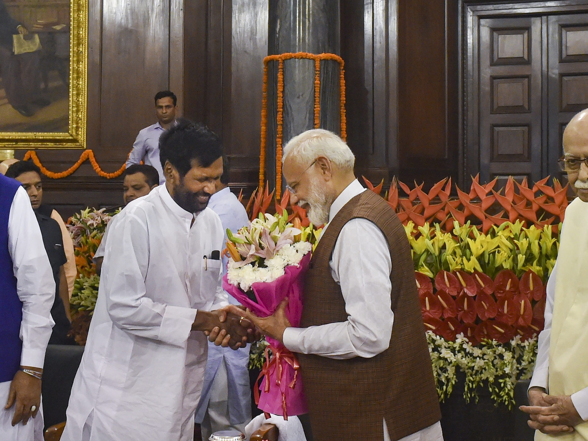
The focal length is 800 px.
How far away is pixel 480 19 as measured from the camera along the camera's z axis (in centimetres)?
819

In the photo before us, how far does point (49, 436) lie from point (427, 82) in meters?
5.94

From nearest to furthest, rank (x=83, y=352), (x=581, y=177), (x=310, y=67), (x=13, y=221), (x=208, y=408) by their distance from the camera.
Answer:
1. (x=581, y=177)
2. (x=13, y=221)
3. (x=83, y=352)
4. (x=208, y=408)
5. (x=310, y=67)

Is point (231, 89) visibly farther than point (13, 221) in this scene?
Yes

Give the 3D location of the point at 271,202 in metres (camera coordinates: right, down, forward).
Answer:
(-0.17, -0.14, 5.90)

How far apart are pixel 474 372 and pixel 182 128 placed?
1624 mm

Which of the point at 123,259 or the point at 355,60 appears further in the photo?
the point at 355,60

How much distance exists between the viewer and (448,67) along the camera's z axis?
8086 millimetres

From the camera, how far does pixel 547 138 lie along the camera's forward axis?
8126mm

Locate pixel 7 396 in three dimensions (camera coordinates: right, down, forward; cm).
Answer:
(-97, 60, 270)

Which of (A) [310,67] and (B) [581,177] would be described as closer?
(B) [581,177]

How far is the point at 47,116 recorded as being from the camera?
25.6ft

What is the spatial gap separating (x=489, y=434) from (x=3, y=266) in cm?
214

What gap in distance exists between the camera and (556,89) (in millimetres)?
8091

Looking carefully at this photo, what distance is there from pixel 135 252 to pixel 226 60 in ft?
17.7

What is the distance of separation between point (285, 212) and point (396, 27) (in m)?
4.67

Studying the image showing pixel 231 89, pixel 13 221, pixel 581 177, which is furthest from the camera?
pixel 231 89

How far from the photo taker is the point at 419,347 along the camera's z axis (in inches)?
97.9

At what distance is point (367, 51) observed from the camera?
7.58 metres

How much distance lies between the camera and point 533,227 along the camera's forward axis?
356 centimetres

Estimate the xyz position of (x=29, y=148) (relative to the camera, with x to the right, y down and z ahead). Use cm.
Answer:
(-263, -72, 789)

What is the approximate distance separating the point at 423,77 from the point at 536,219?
171 inches

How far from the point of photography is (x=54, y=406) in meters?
3.35
